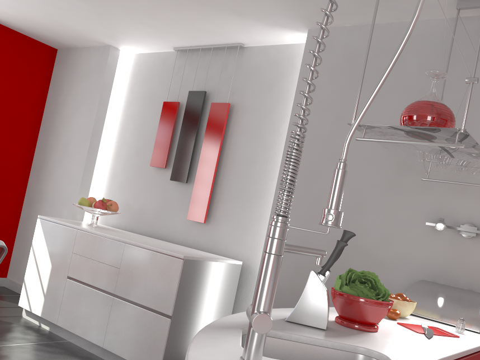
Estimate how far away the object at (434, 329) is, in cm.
206.4
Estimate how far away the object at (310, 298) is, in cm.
163.7
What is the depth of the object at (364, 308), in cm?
179.7
